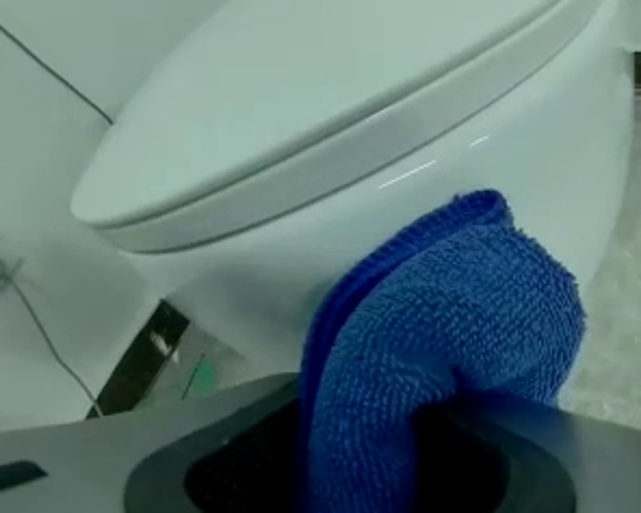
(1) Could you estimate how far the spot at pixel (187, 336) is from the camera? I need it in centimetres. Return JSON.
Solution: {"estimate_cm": 74.1}
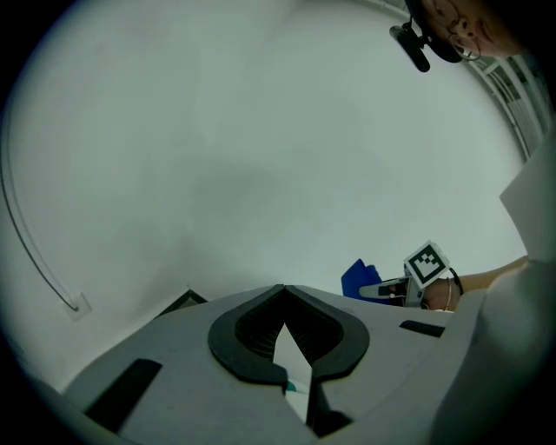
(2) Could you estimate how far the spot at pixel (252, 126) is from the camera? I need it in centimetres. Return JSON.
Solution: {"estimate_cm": 43.1}
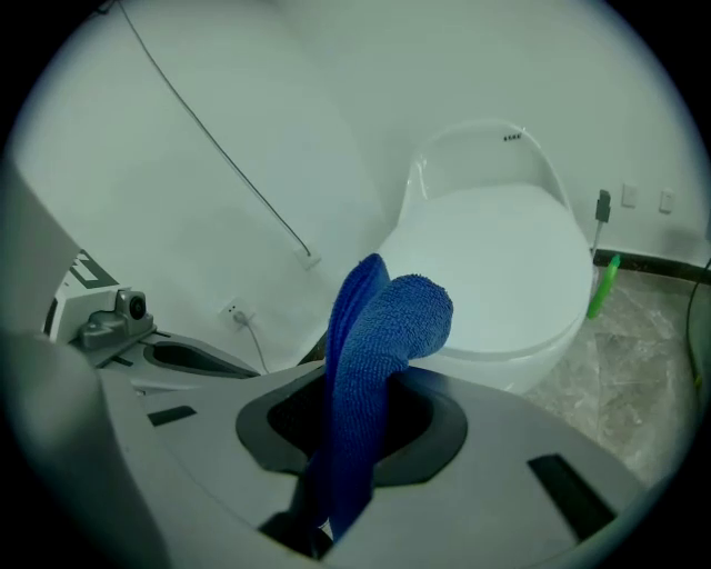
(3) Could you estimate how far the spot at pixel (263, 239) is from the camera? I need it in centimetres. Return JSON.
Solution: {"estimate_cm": 54.0}
